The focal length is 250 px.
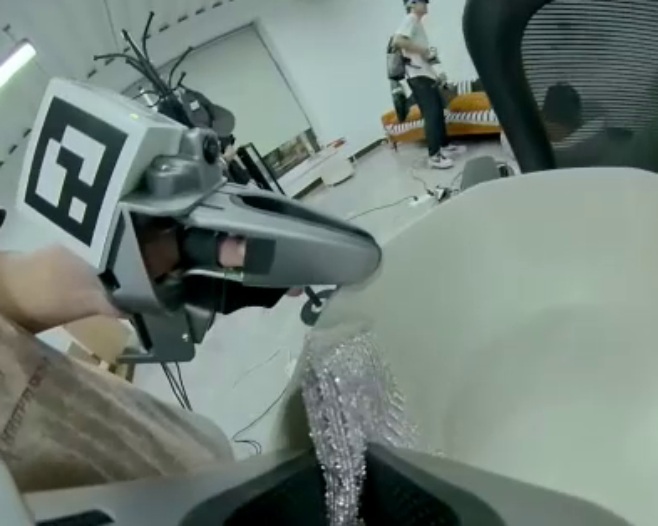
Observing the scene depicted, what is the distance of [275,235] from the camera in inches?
4.85

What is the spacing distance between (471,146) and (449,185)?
2.733ft

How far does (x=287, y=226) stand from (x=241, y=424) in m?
1.664

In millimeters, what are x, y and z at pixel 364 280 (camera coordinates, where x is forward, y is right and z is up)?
(149, 21, -10)

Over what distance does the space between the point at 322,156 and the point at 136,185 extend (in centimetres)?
376.7

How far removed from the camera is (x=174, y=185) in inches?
4.72

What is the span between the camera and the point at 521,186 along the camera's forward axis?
15.5cm

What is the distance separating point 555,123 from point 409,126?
1.742 m

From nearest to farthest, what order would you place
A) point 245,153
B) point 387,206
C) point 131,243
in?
1. point 131,243
2. point 387,206
3. point 245,153

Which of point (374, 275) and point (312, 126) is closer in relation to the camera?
point (374, 275)

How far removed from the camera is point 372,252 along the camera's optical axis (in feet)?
0.473

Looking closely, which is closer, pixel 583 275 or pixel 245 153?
pixel 583 275

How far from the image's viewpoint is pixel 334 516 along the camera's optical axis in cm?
7.4

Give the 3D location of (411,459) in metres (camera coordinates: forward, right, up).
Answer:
(0.073, 0.030, -0.073)

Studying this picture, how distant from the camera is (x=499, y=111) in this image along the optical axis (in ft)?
0.608

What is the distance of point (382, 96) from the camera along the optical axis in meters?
3.806

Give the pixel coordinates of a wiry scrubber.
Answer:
(344, 401)

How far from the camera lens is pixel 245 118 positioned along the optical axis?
3306 millimetres
